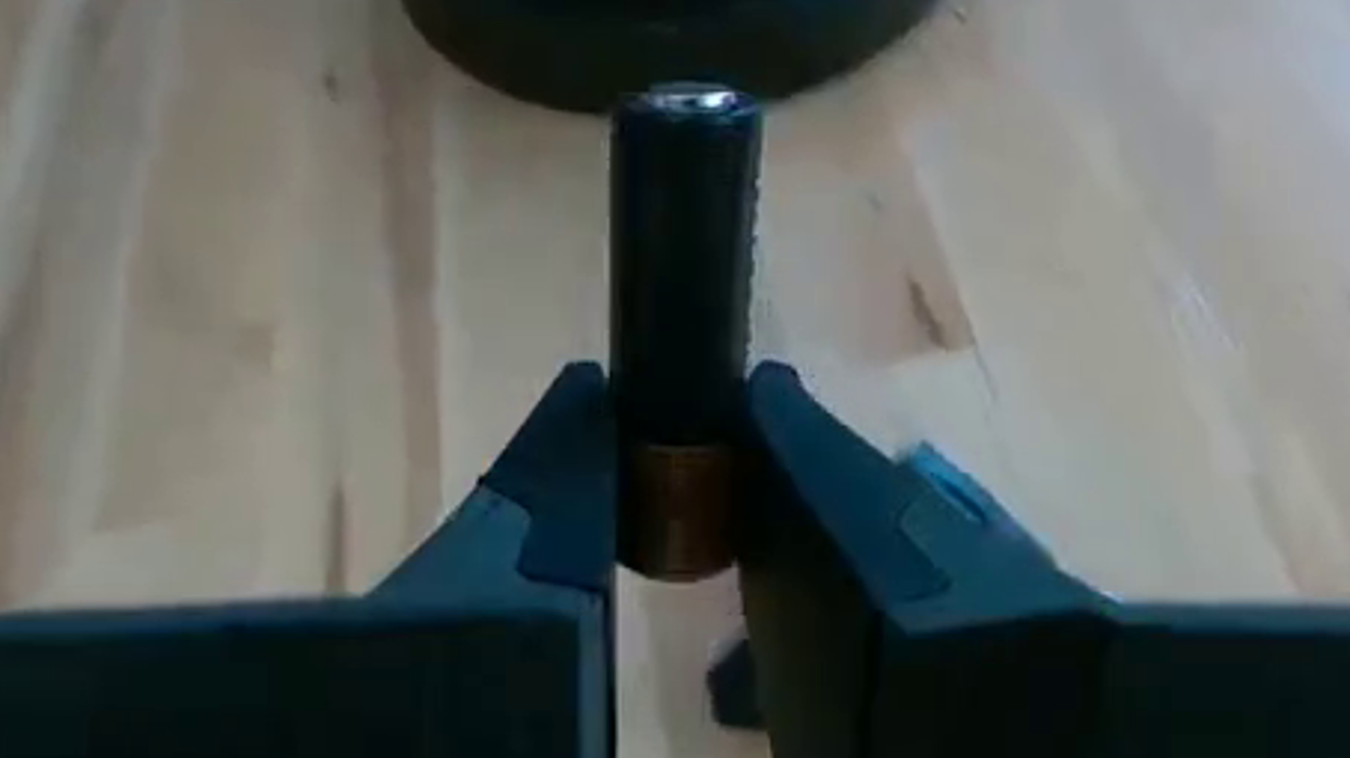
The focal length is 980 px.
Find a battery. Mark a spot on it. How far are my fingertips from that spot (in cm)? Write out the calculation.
Where the fingertips would meet: at (698, 415), depth ≈ 10.9 cm
Battery: at (682, 322), depth ≈ 8.8 cm
Ahead = object depth - fingertip depth = 8.8 - 10.9 = -2.1 cm
Right of the fingertips ≈ -0.3 cm
Down from the fingertips ≈ -1.2 cm
Straight-line distance = √(ahead² + right² + down²) = √((-2.1)² + (-0.3)² + (-1.2)²) = 2.4 cm
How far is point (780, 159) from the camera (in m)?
0.262
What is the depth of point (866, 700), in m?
0.063
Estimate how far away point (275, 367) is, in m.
0.245
